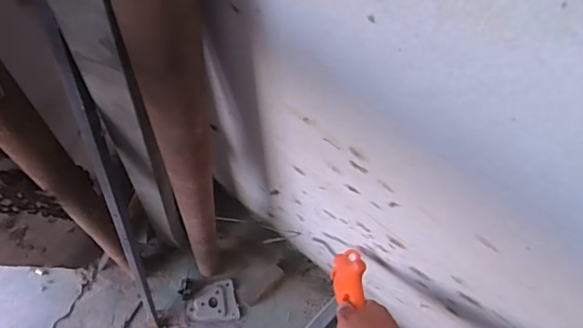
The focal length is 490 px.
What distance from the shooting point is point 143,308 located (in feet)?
3.78

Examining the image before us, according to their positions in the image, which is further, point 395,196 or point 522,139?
point 395,196

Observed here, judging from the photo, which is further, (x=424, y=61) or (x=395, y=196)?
(x=395, y=196)

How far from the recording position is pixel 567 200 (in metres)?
0.25

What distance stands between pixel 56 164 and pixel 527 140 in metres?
0.49

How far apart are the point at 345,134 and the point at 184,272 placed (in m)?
0.91

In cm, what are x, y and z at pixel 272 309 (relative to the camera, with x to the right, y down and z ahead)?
(-4.8, 35.5, 118.1)

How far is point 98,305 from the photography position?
1149 millimetres

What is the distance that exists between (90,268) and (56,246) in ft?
0.70

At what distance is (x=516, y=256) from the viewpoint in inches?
13.70

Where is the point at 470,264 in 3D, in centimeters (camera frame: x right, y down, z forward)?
(15.9, 9.0, 43.5)

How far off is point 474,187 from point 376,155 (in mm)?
83

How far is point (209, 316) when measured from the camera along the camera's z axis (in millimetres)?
1171

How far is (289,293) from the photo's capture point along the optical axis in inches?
47.06

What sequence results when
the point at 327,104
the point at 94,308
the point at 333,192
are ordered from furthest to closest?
1. the point at 94,308
2. the point at 333,192
3. the point at 327,104

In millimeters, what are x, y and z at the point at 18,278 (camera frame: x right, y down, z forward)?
(-661, 277, 1152)

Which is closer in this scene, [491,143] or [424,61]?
[424,61]

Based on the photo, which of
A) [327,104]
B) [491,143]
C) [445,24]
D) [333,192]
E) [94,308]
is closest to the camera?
[445,24]

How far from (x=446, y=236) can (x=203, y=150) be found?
228mm

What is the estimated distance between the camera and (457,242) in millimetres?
402

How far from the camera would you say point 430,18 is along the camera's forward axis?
0.20m

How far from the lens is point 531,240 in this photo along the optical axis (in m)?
0.31

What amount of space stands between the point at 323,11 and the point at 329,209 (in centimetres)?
41.3
